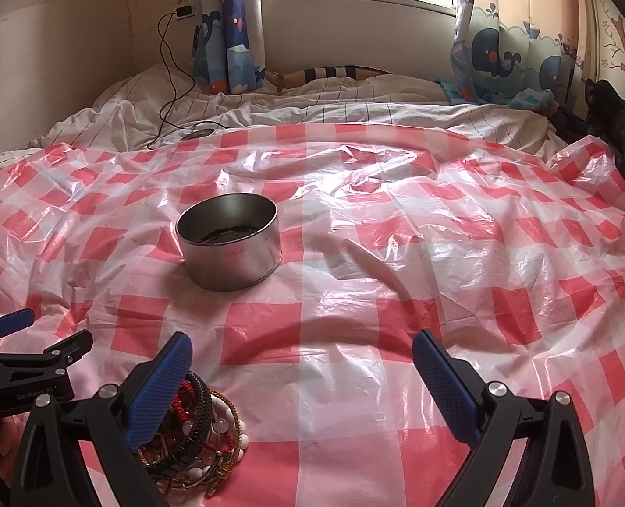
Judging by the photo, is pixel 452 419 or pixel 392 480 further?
pixel 392 480

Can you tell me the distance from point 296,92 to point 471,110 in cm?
53.3

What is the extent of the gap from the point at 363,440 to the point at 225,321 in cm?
13.0

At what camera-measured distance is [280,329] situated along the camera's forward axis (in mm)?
188

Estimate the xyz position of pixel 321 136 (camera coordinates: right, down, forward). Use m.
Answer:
(0.019, -0.215, 0.466)

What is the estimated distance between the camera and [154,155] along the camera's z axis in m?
0.50

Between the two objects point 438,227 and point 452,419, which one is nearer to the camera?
point 452,419

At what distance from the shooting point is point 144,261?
9.72 inches

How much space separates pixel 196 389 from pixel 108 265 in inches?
7.87

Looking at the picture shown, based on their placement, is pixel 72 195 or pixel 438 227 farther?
pixel 72 195

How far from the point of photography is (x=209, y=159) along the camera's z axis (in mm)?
423

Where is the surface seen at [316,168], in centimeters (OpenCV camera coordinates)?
(0.6, -12.8, 39.5)

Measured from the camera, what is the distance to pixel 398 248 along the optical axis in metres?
0.24

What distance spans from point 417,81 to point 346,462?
3.409ft

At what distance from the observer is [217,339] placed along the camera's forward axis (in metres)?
0.18

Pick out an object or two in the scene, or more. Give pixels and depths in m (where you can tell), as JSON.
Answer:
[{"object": "checked plastic sheet", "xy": [344, 316], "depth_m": 0.193}, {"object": "round metal tin", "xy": [230, 251], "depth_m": 0.213}, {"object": "black cable", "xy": [173, 74]}]

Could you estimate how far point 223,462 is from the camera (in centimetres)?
11.4

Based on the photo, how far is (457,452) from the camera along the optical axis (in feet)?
0.36
